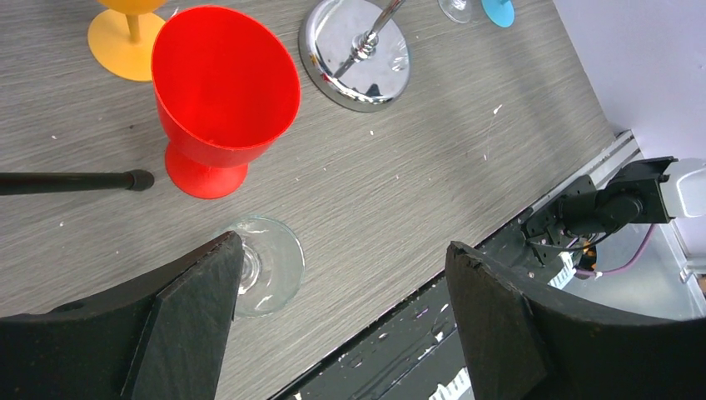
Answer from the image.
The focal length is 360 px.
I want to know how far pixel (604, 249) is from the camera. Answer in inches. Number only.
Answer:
23.8
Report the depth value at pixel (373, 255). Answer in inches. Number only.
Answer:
16.0
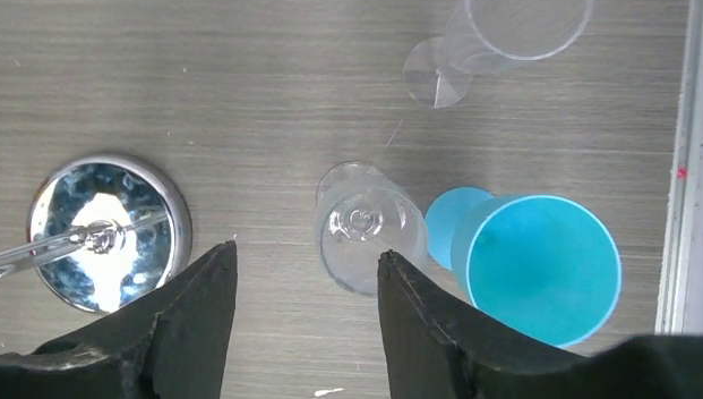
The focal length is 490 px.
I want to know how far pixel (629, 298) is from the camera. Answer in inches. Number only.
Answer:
17.6
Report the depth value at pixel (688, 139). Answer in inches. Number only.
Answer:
17.2
